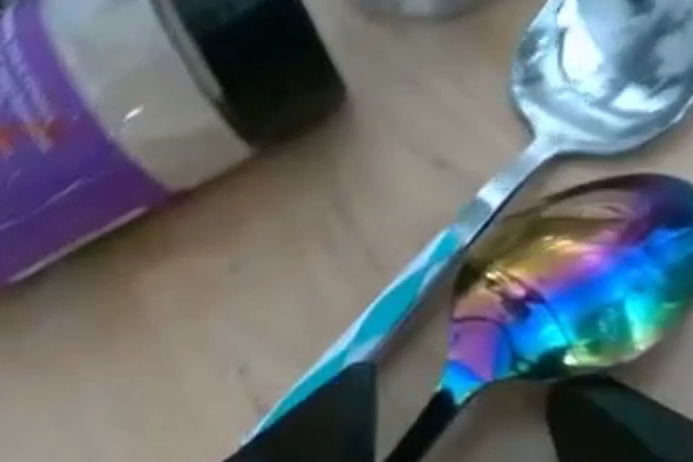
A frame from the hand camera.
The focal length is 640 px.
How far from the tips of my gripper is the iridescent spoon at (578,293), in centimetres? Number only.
2.7
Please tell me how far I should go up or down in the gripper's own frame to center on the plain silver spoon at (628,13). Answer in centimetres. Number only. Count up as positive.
5.9
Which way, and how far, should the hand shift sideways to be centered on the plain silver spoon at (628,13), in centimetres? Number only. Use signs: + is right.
3.0
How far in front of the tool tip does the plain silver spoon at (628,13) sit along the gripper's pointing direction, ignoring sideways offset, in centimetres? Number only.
2.7
